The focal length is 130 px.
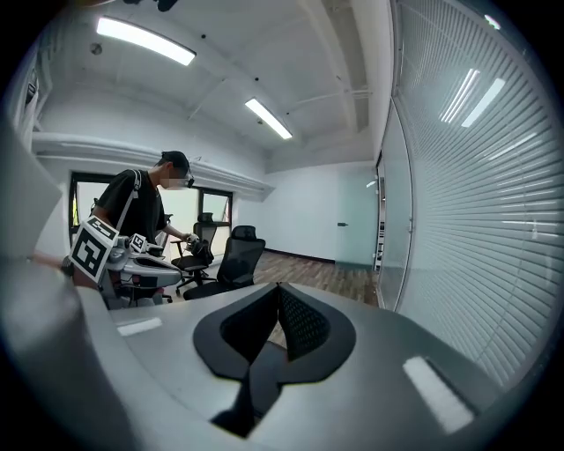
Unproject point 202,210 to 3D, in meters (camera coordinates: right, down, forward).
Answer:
(-1.648, -0.158, 2.382)

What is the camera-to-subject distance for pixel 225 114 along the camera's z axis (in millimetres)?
1996

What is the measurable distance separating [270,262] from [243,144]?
274.7cm

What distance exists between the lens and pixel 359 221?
8.110 feet

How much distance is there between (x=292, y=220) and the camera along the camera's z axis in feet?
10.370

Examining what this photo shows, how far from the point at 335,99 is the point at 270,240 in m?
3.363

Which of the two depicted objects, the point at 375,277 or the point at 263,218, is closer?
the point at 375,277

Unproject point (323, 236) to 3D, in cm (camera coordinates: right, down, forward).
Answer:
(84.6, 40.5, 282.5)

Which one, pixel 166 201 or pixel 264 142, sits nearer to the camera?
pixel 166 201

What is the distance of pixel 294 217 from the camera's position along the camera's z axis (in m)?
3.133

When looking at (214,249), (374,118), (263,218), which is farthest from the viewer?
(263,218)

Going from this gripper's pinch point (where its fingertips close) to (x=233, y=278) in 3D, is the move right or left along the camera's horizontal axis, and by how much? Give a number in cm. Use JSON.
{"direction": "left", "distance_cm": 48.4}

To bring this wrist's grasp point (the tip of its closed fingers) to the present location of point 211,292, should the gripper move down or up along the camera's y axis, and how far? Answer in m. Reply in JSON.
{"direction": "down", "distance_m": 0.516}

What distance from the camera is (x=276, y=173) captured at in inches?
132.10

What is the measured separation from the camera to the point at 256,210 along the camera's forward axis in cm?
337.0

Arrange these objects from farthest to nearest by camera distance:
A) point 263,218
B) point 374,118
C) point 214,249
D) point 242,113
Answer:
point 263,218 → point 214,249 → point 242,113 → point 374,118

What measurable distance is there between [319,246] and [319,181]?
4.720 ft

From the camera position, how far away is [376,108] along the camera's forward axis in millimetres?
1264

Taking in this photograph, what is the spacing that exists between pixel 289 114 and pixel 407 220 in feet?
8.514

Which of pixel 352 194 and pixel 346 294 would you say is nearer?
pixel 346 294

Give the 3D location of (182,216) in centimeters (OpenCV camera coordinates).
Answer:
(-187.4, -3.2, 207.8)

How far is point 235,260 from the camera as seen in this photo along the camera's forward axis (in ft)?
3.970

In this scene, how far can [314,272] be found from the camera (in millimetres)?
2385

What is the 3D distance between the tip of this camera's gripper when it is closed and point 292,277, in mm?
2261

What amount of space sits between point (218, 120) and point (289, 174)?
1980 mm

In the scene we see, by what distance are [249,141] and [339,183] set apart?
232.7 cm

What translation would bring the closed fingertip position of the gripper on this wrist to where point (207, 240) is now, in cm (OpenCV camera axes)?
(-106.3, 25.0, 155.6)
